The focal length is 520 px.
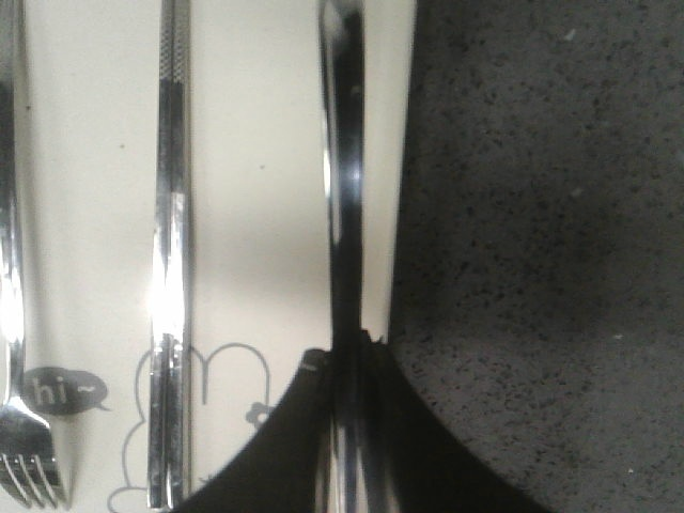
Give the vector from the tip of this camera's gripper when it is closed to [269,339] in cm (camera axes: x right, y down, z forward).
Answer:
(-2.7, 0.2, 7.0)

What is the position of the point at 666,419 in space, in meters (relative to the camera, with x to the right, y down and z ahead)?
(0.121, 0.065, 0.197)

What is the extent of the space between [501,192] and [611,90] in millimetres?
49

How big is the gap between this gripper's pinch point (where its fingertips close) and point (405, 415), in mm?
34

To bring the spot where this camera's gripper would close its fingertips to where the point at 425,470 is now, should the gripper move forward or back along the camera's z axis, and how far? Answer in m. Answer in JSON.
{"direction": "back", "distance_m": 0.048}

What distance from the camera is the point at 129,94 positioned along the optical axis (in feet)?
0.565

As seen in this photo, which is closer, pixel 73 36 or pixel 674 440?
pixel 73 36

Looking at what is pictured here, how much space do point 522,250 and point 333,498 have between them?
0.102 metres

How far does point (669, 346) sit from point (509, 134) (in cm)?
9.8

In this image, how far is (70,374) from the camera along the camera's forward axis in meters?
0.187

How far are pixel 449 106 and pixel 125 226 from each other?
11.6cm

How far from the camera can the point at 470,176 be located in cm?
18.0

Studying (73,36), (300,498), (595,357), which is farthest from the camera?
(595,357)

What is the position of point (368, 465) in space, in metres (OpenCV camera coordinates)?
(0.005, 0.041, 0.098)

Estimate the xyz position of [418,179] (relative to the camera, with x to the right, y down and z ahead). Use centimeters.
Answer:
(2.7, -2.2, 18.0)

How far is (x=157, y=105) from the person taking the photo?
17.3 cm

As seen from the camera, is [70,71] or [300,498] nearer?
[300,498]

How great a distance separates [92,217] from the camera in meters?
0.179

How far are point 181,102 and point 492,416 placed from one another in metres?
0.155

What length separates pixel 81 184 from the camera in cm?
17.7

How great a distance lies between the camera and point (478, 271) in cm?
18.6

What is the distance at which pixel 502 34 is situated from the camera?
174 millimetres

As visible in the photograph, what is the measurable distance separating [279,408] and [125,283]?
0.379 feet

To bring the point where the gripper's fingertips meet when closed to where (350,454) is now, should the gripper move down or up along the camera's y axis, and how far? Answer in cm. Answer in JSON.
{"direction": "down", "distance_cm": 2.0}

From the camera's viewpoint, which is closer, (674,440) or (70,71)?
(70,71)

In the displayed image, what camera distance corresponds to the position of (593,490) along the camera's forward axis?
7.89 inches

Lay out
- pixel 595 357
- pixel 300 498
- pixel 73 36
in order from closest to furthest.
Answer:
pixel 300 498
pixel 73 36
pixel 595 357
